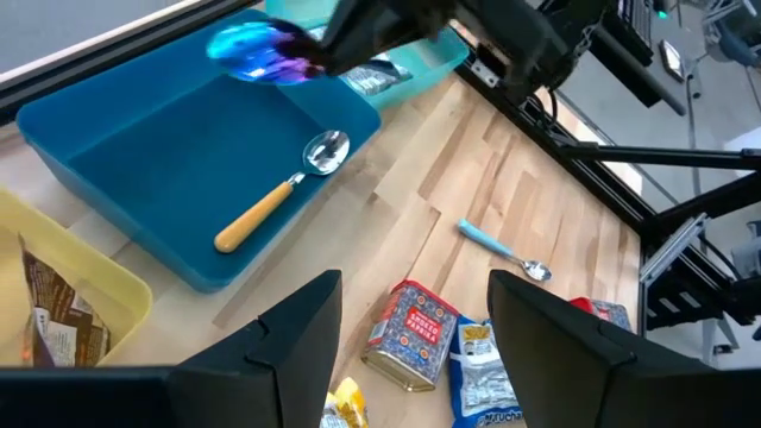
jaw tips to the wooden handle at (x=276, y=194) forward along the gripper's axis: 27 centimeters
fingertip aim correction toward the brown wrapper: left: 19 centimeters and down: 6 centimeters
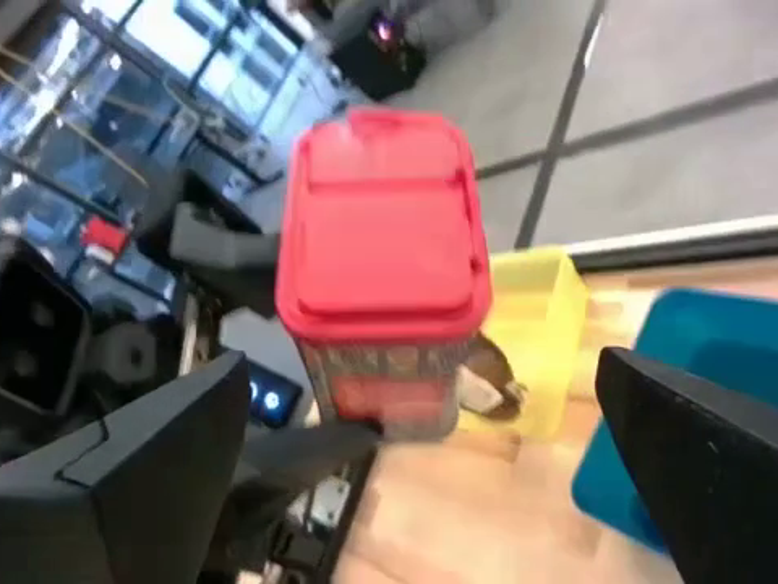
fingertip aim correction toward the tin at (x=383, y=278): left: 1 centimeter and up: 2 centimeters
